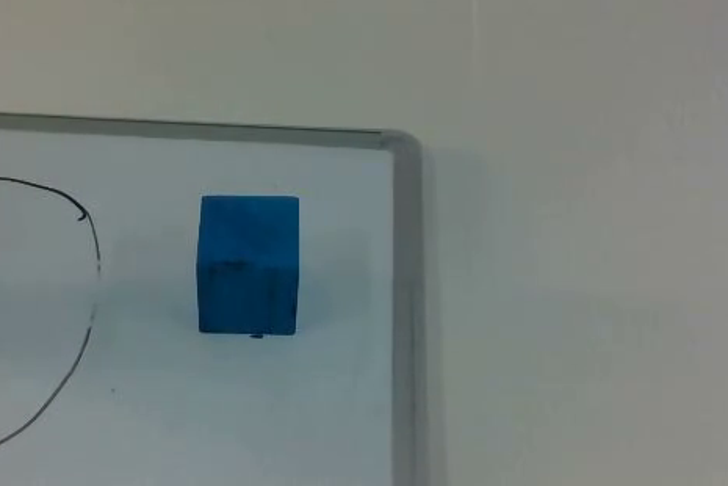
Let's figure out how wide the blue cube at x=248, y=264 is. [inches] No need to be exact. 2 in.
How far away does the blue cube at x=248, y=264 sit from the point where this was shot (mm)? 445 mm.
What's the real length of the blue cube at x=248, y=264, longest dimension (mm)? 69 mm.
